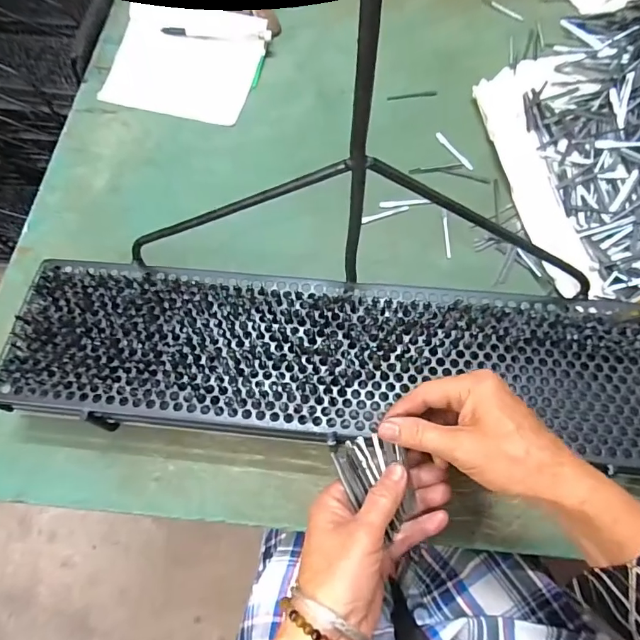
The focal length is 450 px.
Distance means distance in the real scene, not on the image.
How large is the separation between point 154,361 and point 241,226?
0.664 feet

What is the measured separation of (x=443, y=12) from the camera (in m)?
0.658

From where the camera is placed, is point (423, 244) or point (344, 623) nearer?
point (344, 623)

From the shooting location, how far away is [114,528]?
975 millimetres

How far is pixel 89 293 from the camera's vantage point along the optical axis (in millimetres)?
414

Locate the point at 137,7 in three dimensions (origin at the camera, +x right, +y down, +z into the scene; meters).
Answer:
(-0.267, -0.457, 0.659)

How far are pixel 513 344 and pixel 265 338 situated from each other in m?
0.218

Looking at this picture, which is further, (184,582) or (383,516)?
(184,582)

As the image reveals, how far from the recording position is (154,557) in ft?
3.181

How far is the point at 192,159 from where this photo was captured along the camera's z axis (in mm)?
579

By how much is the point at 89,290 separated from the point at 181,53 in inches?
16.17

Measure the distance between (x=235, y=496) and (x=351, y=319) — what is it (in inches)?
7.64

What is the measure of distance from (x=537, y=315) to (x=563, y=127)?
0.314 meters

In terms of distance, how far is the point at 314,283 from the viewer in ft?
1.390

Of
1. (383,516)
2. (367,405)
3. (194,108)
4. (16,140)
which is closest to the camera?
(383,516)

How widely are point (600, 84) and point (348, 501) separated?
24.15 inches

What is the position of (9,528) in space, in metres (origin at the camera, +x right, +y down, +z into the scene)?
(-0.670, 0.450, 0.968)

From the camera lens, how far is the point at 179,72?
0.625 metres

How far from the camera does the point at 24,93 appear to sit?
0.926 metres

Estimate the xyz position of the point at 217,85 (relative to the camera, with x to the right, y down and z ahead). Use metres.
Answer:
(-0.142, -0.322, 0.620)

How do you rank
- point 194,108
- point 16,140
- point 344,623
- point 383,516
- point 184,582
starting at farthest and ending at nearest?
point 16,140
point 184,582
point 194,108
point 383,516
point 344,623

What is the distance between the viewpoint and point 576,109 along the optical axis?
0.575 m
